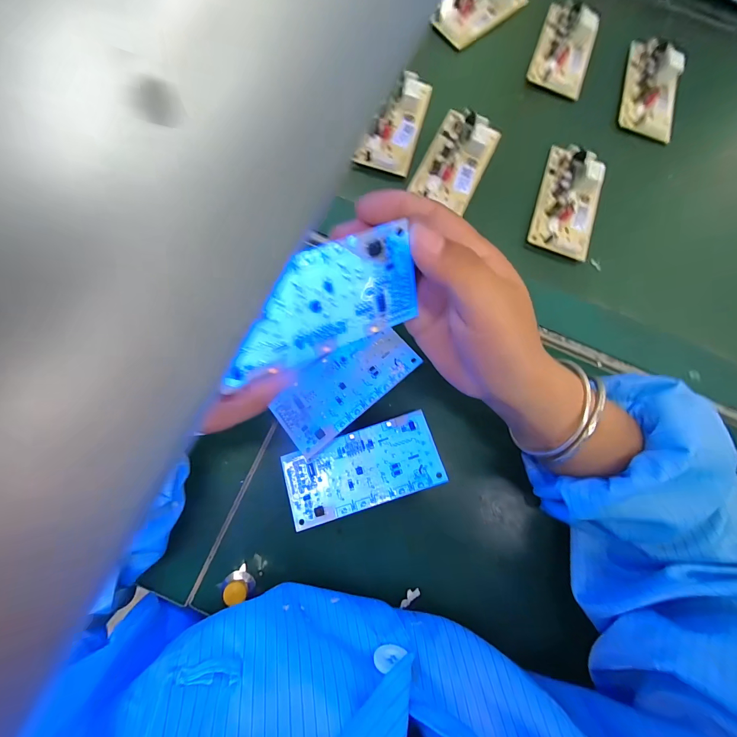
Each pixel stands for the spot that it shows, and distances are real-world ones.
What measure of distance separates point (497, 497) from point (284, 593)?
180mm

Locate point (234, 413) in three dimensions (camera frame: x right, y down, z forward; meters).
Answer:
(-0.071, 0.024, 0.182)

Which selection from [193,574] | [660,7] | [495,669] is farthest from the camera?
[660,7]

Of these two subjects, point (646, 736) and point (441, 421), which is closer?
point (646, 736)

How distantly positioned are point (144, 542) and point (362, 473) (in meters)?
0.150

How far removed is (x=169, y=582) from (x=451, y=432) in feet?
0.806

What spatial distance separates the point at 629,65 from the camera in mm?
362

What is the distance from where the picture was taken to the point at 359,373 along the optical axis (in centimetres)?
26.6

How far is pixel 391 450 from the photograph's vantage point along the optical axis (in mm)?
258

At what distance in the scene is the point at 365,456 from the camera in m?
0.258

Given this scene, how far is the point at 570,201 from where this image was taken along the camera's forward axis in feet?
1.032

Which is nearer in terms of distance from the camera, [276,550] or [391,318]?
[391,318]

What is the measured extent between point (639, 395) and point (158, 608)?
354 millimetres

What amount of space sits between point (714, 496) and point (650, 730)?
0.127m

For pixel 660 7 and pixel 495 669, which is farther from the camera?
pixel 660 7

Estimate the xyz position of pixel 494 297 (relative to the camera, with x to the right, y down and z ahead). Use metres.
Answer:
(0.054, -0.030, 0.146)

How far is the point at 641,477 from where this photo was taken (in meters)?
0.173

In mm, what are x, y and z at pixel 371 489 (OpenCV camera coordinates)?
(2, 88, 250)

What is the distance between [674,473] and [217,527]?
0.948ft

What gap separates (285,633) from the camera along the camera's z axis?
7.21 inches

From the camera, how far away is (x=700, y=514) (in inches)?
7.67

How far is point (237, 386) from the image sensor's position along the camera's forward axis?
176mm

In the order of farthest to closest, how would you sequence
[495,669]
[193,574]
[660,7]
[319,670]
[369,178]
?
1. [660,7]
2. [369,178]
3. [193,574]
4. [495,669]
5. [319,670]
